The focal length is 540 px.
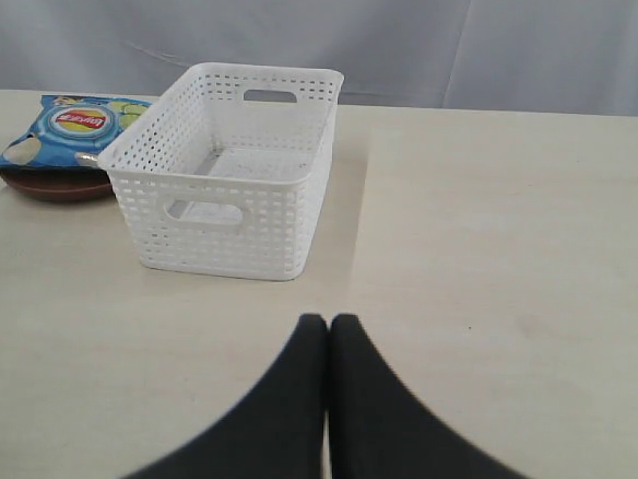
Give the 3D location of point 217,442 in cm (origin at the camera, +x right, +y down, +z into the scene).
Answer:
(-1.2, 2.5, 6.8)

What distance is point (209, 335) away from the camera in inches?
14.17

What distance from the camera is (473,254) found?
431 mm

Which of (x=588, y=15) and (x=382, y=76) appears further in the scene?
(x=382, y=76)

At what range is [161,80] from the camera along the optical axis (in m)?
1.078

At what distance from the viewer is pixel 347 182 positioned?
0.519 meters

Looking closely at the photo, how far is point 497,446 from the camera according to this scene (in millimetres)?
300

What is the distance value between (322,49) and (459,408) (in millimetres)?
827

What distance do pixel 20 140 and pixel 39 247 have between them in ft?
0.411

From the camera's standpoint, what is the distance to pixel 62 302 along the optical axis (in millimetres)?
383

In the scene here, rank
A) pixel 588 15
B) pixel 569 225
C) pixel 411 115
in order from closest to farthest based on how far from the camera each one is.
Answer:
pixel 569 225, pixel 411 115, pixel 588 15

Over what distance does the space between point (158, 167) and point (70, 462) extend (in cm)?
23.0

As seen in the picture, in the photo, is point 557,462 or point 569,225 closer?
point 557,462

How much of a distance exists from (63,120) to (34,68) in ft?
2.304

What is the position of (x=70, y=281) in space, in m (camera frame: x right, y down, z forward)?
(-0.184, 0.031, 0.401)

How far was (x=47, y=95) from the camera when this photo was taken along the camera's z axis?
55.8cm

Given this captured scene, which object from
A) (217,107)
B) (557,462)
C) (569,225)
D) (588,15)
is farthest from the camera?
(588,15)

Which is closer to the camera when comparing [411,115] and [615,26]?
[411,115]

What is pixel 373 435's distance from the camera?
0.071 m

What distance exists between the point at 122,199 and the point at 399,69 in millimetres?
757

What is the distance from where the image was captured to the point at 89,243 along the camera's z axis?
1.433 feet

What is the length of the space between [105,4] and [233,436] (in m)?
1.109

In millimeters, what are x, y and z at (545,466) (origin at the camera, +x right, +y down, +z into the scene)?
(119, 118, 291)
